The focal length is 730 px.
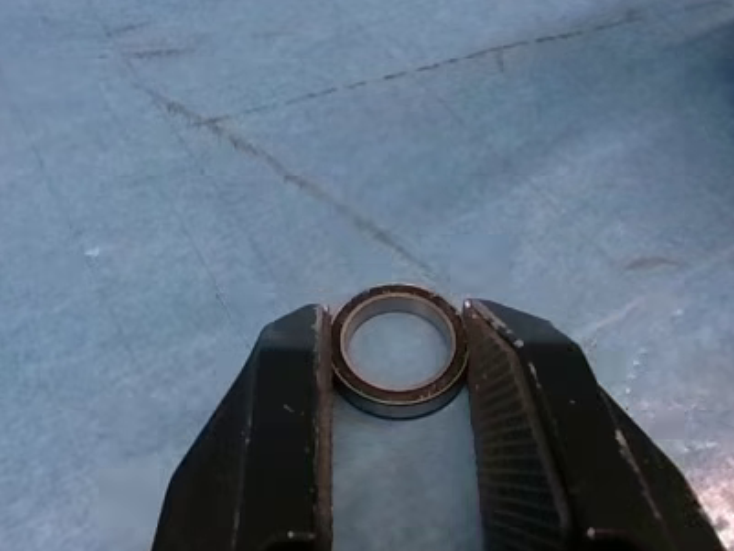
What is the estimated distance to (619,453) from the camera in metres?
0.070

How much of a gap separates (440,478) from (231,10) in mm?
112

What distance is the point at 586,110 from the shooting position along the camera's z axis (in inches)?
5.27

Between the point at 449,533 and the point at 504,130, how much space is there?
7.3 centimetres

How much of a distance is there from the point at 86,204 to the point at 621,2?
117 millimetres

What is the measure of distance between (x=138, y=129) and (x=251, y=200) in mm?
30

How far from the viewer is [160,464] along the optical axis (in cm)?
9.4

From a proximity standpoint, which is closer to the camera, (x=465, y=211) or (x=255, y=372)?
(x=255, y=372)

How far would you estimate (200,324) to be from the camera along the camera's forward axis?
0.350 ft

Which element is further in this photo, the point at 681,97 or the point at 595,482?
the point at 681,97

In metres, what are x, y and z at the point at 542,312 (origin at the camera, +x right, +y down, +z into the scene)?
(0.026, 0.005, 0.108)

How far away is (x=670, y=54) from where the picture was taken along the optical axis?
14.4 cm

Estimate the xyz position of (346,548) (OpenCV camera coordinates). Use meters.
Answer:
(-0.002, 0.033, 0.087)

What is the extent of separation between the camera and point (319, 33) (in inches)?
5.89

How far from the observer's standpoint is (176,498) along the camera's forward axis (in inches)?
2.69

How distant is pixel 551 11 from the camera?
0.153 m

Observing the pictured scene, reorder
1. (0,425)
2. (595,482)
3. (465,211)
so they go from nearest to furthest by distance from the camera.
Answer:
1. (595,482)
2. (0,425)
3. (465,211)
